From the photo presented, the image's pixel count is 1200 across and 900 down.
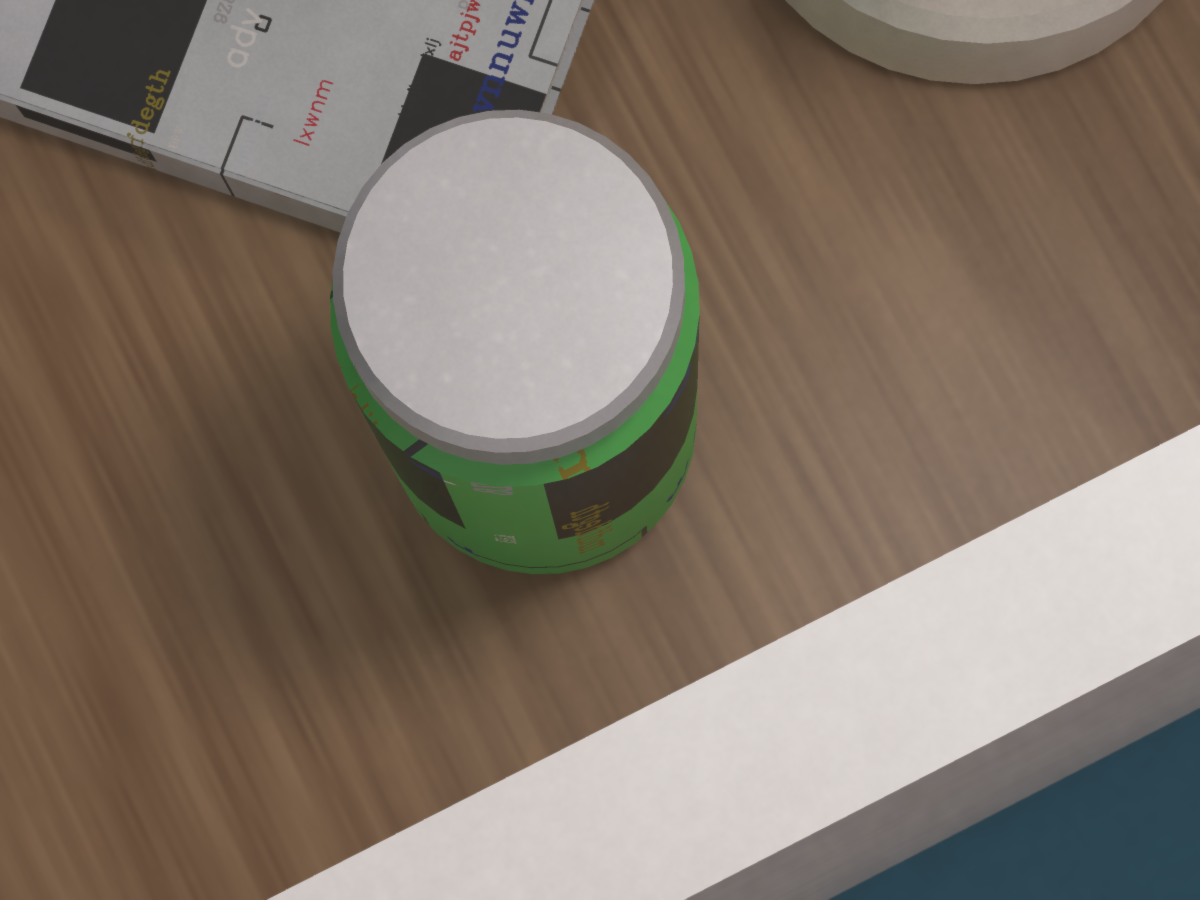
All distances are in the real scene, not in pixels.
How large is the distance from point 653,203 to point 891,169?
0.484 feet

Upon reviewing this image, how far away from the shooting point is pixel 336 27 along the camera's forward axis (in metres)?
0.613

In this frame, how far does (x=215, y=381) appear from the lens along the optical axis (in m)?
0.619

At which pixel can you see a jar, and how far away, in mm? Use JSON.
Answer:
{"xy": [522, 337], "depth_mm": 483}

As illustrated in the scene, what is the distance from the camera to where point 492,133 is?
1.607 ft

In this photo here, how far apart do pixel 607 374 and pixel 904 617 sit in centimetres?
17.5

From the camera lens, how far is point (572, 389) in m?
0.481

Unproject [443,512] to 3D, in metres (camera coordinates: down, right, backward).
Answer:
(0.012, -0.030, -0.554)

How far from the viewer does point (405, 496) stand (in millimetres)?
613

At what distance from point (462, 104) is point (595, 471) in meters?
0.134

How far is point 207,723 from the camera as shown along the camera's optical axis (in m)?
0.605

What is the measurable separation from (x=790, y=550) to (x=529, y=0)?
0.420 ft

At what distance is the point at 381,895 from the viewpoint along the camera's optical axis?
309 millimetres

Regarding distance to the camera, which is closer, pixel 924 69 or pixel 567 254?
pixel 567 254

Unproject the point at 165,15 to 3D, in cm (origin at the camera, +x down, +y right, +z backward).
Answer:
(-9.2, -9.2, -61.5)

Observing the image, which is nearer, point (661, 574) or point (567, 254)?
point (567, 254)

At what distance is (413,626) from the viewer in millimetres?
608

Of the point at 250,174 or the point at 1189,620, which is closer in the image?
the point at 1189,620
